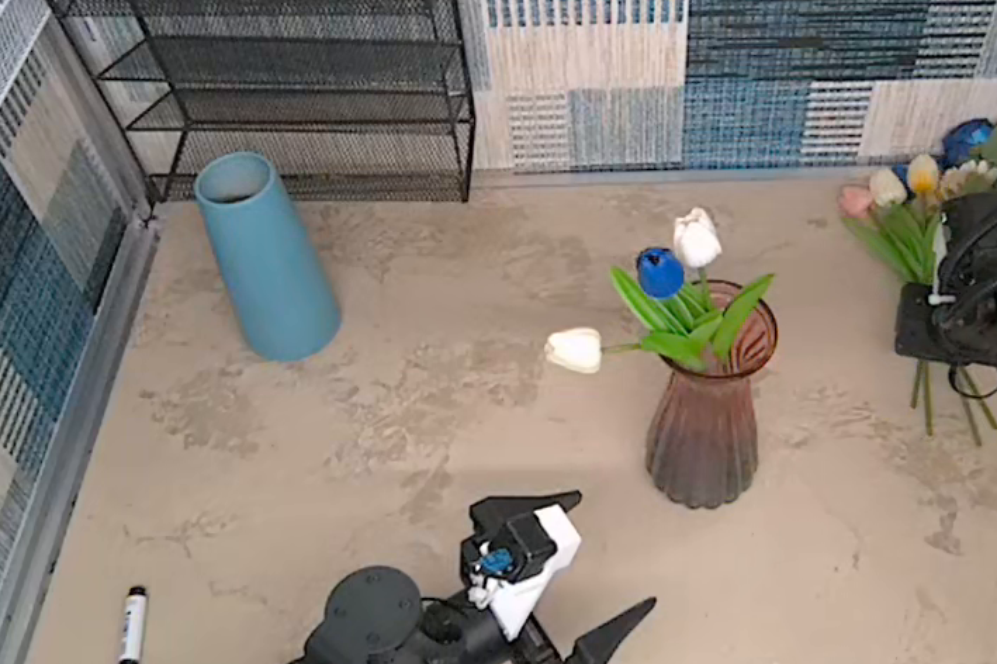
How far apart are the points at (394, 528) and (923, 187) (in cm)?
66.4
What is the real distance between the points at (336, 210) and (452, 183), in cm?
20.0
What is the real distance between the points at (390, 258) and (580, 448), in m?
0.319
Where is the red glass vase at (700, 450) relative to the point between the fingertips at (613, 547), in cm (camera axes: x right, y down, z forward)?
8.4, -3.1, 25.0
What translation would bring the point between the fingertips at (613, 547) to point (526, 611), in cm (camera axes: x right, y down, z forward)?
-5.6, 1.8, -9.2
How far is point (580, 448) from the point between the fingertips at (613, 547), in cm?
24.4
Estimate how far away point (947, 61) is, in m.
1.184
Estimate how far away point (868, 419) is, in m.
1.032
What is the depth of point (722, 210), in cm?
120.7
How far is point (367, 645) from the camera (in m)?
0.617
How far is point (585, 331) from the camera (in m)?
0.791
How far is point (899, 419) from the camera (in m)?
1.034
